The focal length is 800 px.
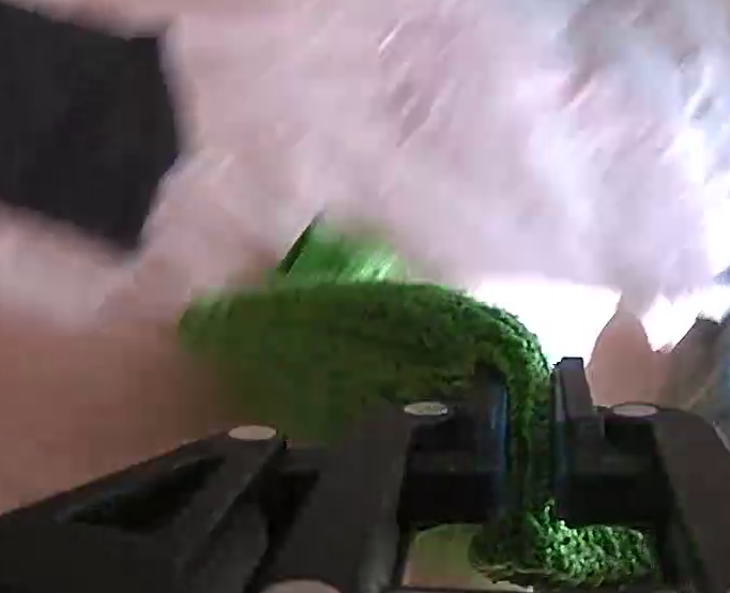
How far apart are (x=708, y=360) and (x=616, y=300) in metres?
0.121

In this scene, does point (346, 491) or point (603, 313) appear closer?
point (346, 491)

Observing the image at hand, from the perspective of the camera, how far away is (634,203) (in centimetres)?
96.0

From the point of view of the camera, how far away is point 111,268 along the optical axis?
50.1 cm

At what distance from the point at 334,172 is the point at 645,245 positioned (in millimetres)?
439

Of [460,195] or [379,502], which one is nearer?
[379,502]

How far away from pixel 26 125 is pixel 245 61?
232 mm

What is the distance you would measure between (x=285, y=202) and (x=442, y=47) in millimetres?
365

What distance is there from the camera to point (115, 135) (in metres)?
0.539

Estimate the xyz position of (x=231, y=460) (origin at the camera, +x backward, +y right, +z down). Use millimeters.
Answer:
(-94, -16, 19)

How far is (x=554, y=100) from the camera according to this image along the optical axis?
0.984 m

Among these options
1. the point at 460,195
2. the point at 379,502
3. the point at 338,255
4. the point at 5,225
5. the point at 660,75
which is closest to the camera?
the point at 379,502

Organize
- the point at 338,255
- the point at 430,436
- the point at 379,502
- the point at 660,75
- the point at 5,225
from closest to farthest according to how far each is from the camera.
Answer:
the point at 379,502 → the point at 430,436 → the point at 5,225 → the point at 338,255 → the point at 660,75

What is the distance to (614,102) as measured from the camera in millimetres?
1077

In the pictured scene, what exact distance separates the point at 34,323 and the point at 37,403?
50 mm

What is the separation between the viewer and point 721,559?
0.217ft

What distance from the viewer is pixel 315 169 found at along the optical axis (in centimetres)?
65.9

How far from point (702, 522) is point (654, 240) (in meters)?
0.933

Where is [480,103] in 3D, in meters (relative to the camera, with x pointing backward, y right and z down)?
(-0.873, 0.125, -0.213)

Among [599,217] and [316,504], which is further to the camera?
[599,217]

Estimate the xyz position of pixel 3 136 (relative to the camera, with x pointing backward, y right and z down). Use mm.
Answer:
(-490, -242, -95)

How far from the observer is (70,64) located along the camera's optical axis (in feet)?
1.767

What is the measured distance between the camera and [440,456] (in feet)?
0.329
